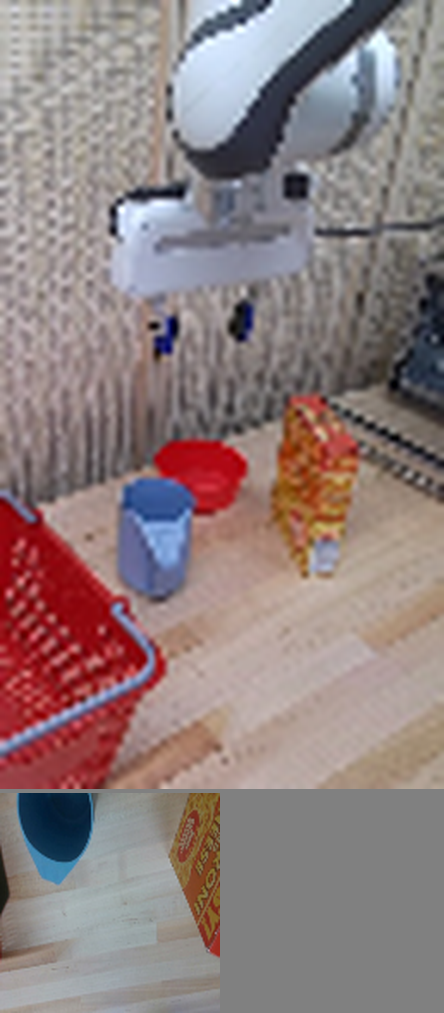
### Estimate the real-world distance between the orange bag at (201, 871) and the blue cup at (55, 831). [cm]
Estimated: 18.6cm.

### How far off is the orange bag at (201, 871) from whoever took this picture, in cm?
Approximately 24.1cm.

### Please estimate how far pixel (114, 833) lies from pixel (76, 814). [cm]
About 6.0cm, straight-line.

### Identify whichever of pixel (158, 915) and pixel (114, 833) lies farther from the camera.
My answer is pixel (158, 915).

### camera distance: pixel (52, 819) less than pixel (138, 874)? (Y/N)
Y

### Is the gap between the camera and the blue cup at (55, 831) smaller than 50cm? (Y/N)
Y

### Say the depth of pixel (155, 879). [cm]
Somewhere near 35.5cm.

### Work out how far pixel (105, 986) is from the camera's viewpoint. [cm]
Maybe 44.1cm.

